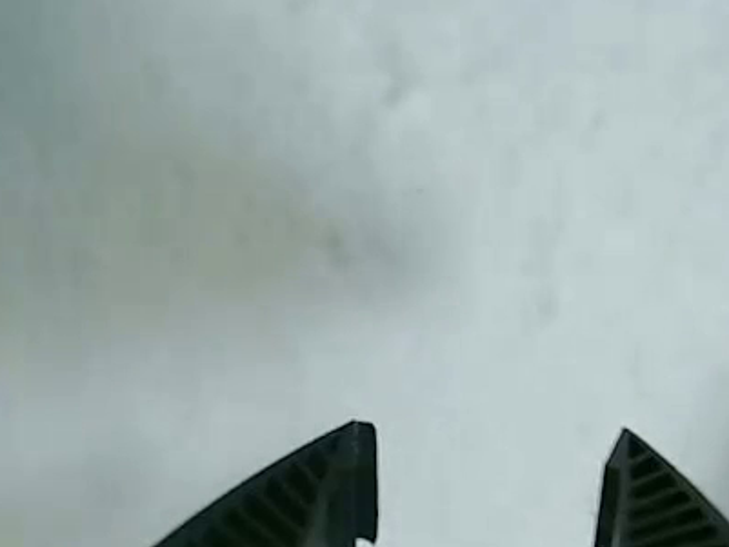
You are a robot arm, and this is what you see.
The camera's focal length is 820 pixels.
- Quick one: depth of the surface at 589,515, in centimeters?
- 17 cm
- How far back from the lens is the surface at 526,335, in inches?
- 7 in
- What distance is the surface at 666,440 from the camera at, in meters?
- 0.18 m
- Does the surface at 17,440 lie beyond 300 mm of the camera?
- no
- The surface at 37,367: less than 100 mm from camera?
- no
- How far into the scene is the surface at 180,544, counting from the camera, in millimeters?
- 101 mm
